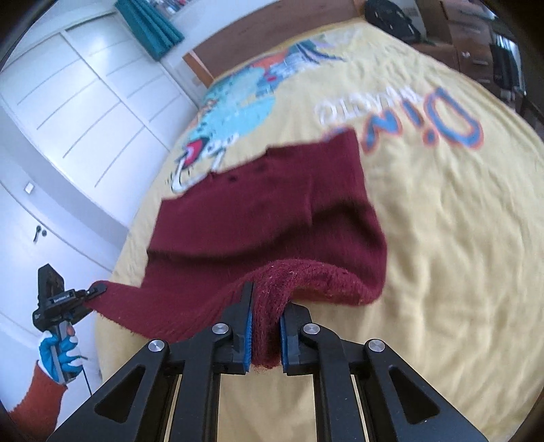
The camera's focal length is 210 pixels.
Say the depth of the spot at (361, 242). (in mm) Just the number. 226
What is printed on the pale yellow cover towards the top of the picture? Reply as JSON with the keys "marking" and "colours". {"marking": "cartoon-style picture and large lettering", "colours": ["blue", "red", "white"]}
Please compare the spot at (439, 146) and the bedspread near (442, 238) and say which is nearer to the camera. bedspread near (442, 238)
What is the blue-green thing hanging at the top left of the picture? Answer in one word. Towel
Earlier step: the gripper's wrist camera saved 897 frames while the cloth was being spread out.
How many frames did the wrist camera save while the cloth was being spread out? The wrist camera saved 897 frames.
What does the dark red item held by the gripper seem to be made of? It seems to be made of soft fabric.
